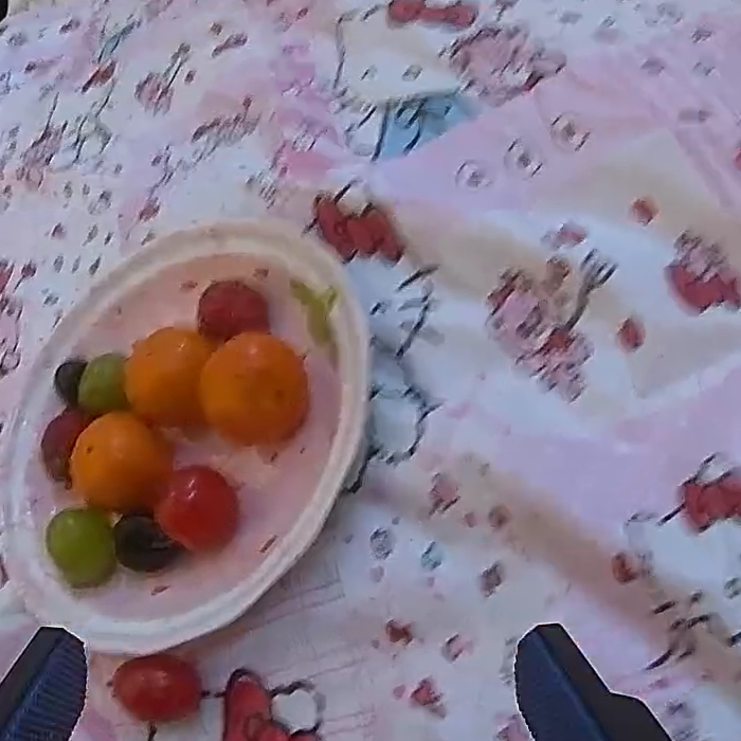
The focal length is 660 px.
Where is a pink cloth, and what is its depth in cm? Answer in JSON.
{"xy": [735, 170], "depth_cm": 17.7}
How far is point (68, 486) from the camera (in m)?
0.30
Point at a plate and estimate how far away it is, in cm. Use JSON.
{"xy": [287, 490], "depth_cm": 25.1}
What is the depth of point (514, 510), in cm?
19.3
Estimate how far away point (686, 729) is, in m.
0.14
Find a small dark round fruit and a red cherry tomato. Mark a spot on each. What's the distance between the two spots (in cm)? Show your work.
Small dark round fruit: at (146, 548), depth ≈ 25.9 cm
Red cherry tomato: at (199, 505), depth ≈ 24.6 cm
Difference across the image ≈ 3.1 cm
Depth difference = 25.9 − 24.6 = 1.3 cm
Straight-line distance = √(difference across the image² + depth difference²) = √(3.1² + 1.3²) = 3.4 cm
